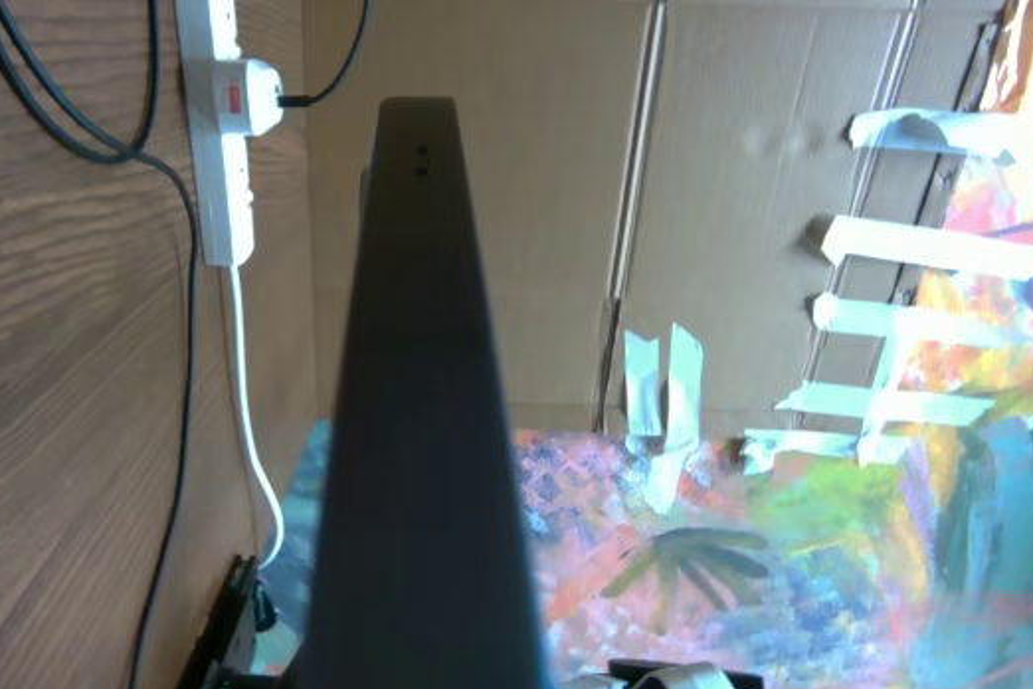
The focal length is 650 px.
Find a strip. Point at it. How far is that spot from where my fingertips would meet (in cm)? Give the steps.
Where the fingertips would meet: pixel (422, 585), depth: about 9.5 cm
Strip: pixel (913, 406), depth: about 98.8 cm
Forward = object depth - fingertip depth = 98.8 - 9.5 = 89.3 cm
Right of the fingertips: about 75.2 cm
Down from the fingertips: about 4.3 cm
Distance = sqrt(forward^2 + right^2 + down^2) = sqrt(89.3^2 + 75.2^2 + 4.3^2) = 116.8 cm
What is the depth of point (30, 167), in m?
0.286
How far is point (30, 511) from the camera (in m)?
0.297
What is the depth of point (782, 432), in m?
1.010
